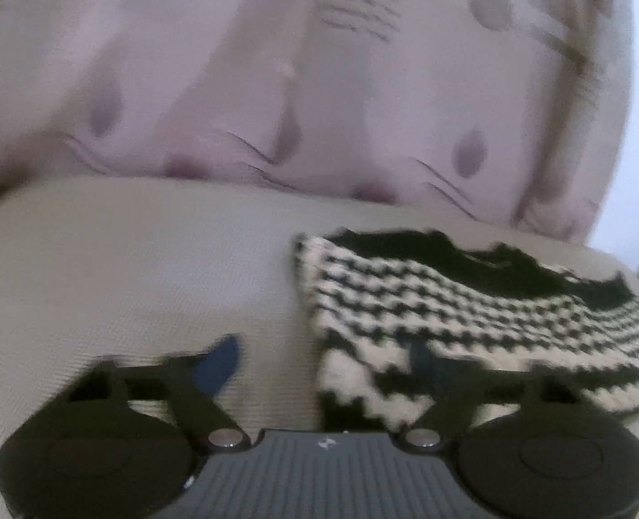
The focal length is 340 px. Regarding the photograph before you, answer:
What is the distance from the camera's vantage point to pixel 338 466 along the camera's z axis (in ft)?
0.173

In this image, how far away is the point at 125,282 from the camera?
197 mm

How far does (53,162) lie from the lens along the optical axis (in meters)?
0.342

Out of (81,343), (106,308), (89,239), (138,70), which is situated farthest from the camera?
(138,70)

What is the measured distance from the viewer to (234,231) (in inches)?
11.17

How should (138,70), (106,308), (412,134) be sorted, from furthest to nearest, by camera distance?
1. (412,134)
2. (138,70)
3. (106,308)

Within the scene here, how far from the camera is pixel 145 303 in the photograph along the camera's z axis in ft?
0.609

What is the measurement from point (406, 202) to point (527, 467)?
17.40 inches

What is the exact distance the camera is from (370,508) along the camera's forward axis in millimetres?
43

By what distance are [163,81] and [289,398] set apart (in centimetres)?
37.3

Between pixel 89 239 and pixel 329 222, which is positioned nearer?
pixel 89 239

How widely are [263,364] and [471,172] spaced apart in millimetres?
424

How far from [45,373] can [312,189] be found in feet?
1.193

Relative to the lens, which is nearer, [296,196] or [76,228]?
[76,228]

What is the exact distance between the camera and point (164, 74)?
1.070 feet

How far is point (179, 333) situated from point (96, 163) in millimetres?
339

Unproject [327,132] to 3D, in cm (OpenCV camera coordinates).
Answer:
(0.9, -15.1, 38.3)

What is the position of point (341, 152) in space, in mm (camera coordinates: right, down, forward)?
(27, -131, 402)

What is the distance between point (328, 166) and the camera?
410 millimetres

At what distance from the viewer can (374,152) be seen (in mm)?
410

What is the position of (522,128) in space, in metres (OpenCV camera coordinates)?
(0.309, -0.199, 0.418)

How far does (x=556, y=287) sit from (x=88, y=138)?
1.805 feet

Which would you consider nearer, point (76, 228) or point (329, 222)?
point (76, 228)
